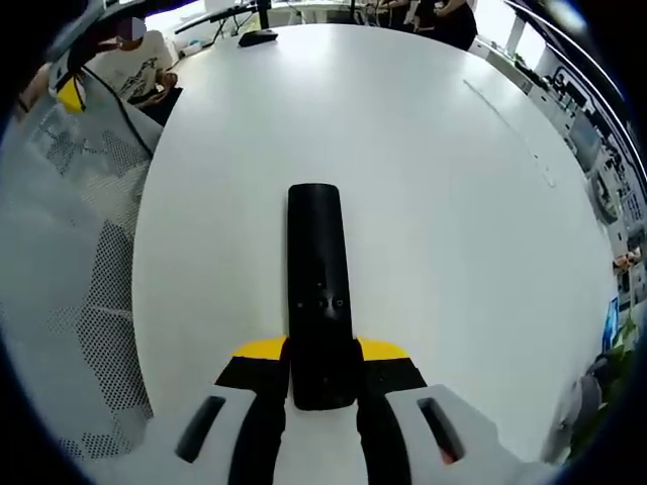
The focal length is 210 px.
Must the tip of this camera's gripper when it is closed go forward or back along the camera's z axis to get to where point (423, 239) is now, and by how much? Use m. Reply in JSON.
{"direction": "forward", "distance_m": 0.024}

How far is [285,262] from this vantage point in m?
0.145

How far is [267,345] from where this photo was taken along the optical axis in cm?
9.5

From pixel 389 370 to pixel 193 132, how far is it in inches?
11.35

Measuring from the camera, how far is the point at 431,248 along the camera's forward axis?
0.149 meters

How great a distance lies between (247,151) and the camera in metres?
0.183

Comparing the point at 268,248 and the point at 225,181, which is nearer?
the point at 268,248

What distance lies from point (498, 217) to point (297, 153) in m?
0.210

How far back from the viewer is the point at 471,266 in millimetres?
143

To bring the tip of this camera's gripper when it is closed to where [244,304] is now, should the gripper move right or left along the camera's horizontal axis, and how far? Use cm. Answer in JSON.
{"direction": "left", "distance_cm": 6.4}

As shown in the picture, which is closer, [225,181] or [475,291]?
[475,291]

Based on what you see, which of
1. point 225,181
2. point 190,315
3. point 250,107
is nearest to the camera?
point 190,315

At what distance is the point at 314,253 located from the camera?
0.428 feet

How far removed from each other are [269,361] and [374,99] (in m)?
0.284

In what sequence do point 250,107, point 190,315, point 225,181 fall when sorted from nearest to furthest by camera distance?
1. point 190,315
2. point 225,181
3. point 250,107

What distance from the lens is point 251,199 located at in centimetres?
16.2

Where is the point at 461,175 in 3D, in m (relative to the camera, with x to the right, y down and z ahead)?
(0.143, -0.070, 0.178)

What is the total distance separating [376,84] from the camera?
0.237 metres

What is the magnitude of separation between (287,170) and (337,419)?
19.5cm

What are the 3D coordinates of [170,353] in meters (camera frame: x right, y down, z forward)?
(-0.116, 0.084, 0.117)

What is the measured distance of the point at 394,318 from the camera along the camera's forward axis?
131 millimetres

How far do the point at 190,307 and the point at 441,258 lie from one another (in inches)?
7.56

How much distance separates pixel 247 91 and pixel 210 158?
0.135 metres

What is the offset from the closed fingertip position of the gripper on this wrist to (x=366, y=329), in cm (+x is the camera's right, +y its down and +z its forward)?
(1.8, 0.1, 0.1)

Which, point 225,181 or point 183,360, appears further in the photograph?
point 225,181

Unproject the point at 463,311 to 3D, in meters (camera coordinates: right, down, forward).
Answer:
(0.108, 0.052, 0.131)

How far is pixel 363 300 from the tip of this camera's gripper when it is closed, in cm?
2.5
